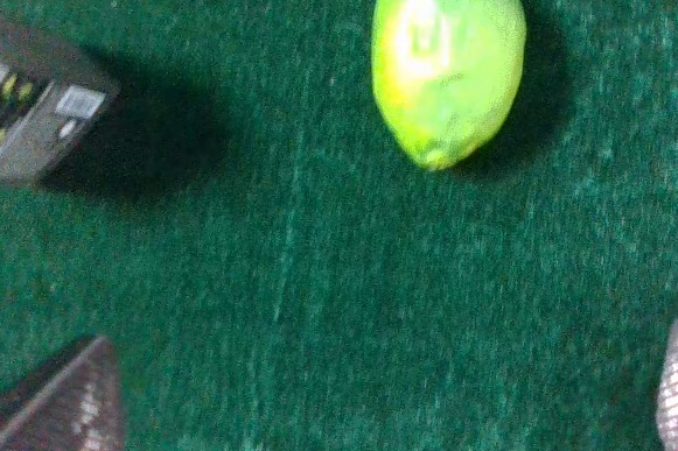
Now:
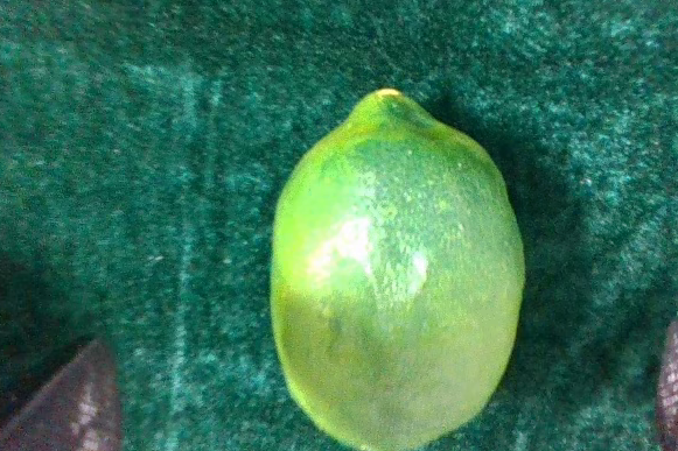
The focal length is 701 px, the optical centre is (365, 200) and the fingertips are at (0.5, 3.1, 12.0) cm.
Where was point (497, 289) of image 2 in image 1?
[509, 21]
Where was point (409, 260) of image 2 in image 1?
out of view
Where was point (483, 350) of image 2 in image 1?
[501, 57]
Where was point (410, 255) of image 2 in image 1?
out of view
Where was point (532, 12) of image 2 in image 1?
out of view
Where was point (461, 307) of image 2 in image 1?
[489, 24]
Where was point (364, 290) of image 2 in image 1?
[433, 15]
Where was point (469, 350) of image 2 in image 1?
[493, 52]
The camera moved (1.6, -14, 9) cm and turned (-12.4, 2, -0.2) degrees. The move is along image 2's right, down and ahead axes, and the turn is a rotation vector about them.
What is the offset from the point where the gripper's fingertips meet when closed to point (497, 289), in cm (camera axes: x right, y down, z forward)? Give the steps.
Match in image 1: (509, 21)
Lens distortion: small
With the camera's turn undone = (509, 21) rotated by (12.4, -2, 0.2) degrees = (496, -150)
Shift in y = -150 - 289 = -439 px
Pixels from centre = -150 - 200 = -350 px
Depth = (focal length * move down - pixels from centre * move ahead) / shift = (701 * (-14) - (-350) * 9) / (-439) = (-9814 - (-3150)) / (-439) = -6664 / (-439) = 15.2 cm
Right of the camera = (x - centre x) * depth / focal length = (497 - 365) * 15.2 / 701 = 2.9 cm
Down from the camera = (y - centre y) * depth / focal length = (289 - 200) * 15.2 / 701 = 1.9 cm
From the fingertips = (right, down, depth) - fingertips = (2.9, 1.9, 15.2) - (0.5, 3.1, 12.0) = (2.4, -1.2, 3.2) cm
Between the fingers? no
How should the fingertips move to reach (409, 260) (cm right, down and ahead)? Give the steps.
Match in image 1: out of view, so can't triangulate
Depth by eye ≈ 14.6 cm
Right of the camera = (x - centre x) * depth / focal length = (409 - 365) * 14.6 / 701 = 0.9 cm
Down from the camera = (y - centre y) * depth / focal length = (260 - 200) * 14.6 / 701 = 1.2 cm
From the fingertips = (right, down, depth) - fingertips = (0.9, 1.2, 14.6) - (0.5, 3.1, 12.0) = (0.4, -1.9, 2.6) cm
Between the fingers? no
